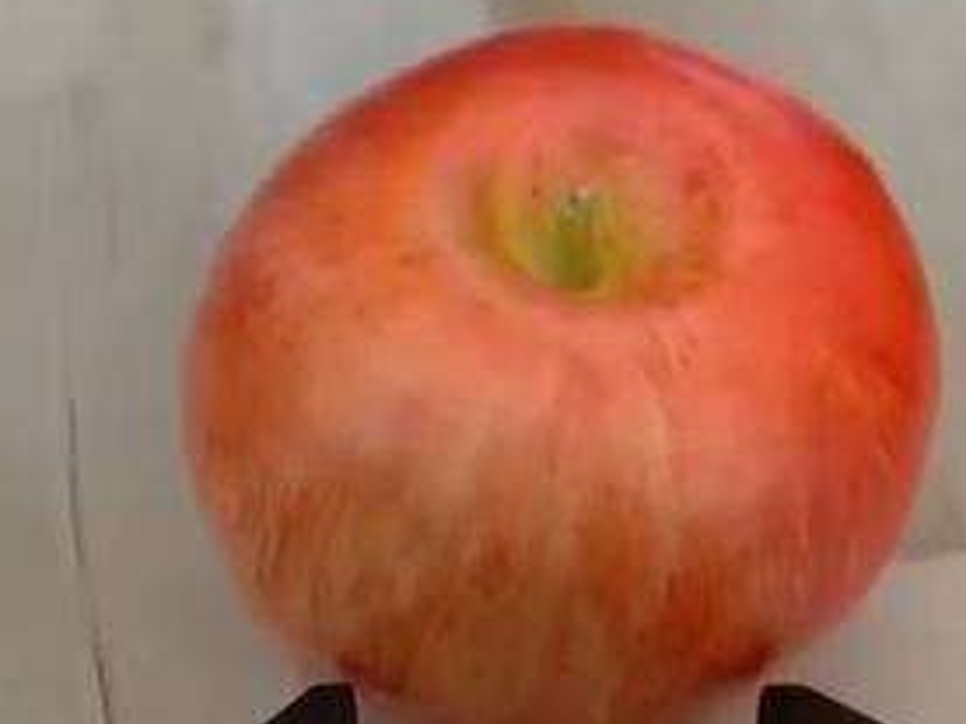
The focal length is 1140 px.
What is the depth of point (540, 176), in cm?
9.9
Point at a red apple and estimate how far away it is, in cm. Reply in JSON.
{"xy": [558, 421], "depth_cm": 9.0}
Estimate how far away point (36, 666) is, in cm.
15.3
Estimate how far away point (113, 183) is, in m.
0.187
